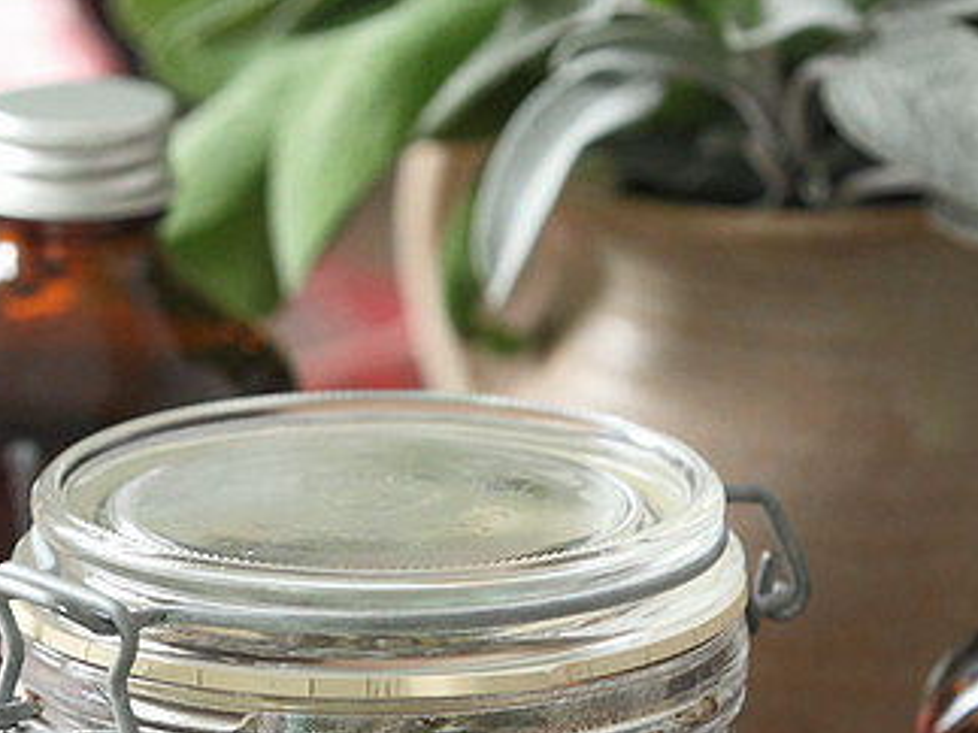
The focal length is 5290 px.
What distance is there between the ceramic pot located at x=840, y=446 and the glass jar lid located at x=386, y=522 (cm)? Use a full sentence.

The ceramic pot located at x=840, y=446 and the glass jar lid located at x=386, y=522 sit about 13.2 cm from each other.

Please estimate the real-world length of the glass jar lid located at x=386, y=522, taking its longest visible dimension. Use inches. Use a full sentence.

Measured along its longest side, the glass jar lid located at x=386, y=522 is about 3.3 in.

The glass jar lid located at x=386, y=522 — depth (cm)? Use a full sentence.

The camera sees the glass jar lid located at x=386, y=522 at a depth of 64.6 cm.

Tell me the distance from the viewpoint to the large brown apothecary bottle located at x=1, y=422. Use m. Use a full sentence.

The distance between the lens and the large brown apothecary bottle located at x=1, y=422 is 0.732 m.

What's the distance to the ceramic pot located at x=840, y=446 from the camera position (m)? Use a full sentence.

In this image, the depth of the ceramic pot located at x=840, y=446 is roughly 0.760 m.

